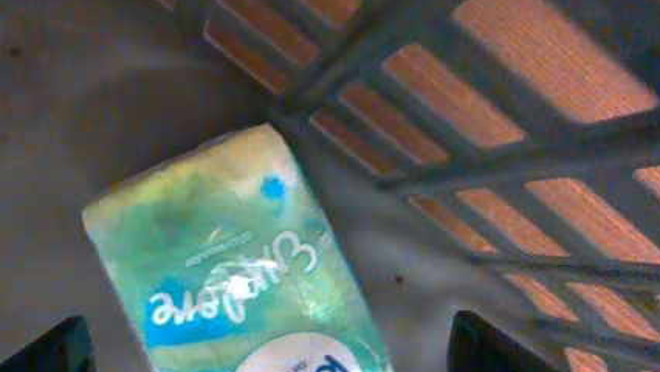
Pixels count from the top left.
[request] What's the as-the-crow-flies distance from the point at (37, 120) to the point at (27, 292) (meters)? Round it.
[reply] about 0.05 m
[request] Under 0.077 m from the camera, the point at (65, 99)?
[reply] no
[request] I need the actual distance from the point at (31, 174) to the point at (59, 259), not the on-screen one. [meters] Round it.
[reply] about 0.03 m
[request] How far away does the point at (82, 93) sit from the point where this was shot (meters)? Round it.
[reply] about 0.15 m
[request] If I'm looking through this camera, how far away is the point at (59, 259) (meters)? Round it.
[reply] about 0.15 m
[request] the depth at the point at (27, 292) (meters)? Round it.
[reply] about 0.14 m
